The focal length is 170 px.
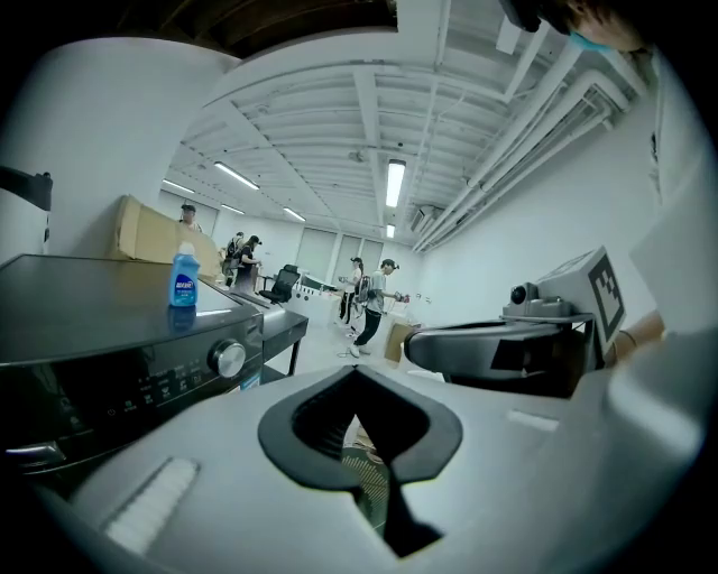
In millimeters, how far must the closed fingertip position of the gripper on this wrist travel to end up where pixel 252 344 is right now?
248

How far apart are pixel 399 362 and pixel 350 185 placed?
3173 millimetres

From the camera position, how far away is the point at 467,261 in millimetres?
2263

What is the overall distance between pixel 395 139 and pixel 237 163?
2.833 metres

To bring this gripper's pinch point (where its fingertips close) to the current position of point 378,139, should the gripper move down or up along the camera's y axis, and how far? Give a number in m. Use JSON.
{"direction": "up", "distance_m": 1.660}

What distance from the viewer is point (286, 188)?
3357mm

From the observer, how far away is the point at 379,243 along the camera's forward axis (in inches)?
179.40

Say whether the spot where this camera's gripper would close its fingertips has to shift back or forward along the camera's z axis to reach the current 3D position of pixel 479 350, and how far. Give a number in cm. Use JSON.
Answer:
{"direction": "back", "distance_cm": 3.0}

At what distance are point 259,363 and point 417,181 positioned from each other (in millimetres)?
2808

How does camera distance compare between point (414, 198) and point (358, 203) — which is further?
point (358, 203)

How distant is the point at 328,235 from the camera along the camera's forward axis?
4561 millimetres

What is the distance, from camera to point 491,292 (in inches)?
60.17

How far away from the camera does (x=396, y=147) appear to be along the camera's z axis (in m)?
1.626

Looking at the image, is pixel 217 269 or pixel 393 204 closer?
pixel 217 269

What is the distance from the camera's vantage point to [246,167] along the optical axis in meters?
2.515

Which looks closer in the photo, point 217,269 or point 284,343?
point 217,269

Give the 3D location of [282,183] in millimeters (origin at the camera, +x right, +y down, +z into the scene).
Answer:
(-1562, -2187, 3108)

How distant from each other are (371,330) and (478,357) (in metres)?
2.496

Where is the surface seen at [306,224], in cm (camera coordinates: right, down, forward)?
(-140.6, -176.3, 460.8)

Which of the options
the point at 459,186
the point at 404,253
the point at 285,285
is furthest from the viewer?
the point at 404,253

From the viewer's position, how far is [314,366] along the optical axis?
6.312 feet

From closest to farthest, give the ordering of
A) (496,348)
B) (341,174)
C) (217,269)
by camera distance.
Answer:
(496,348) → (217,269) → (341,174)

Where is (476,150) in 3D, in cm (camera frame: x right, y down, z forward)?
(125.7, -141.4, 125.6)

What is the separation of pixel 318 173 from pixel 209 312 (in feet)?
10.349

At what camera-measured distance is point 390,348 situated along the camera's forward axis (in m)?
2.561

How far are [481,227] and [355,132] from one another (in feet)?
6.728

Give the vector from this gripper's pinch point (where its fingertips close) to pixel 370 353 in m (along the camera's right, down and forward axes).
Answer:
(0.239, 1.065, 2.548)
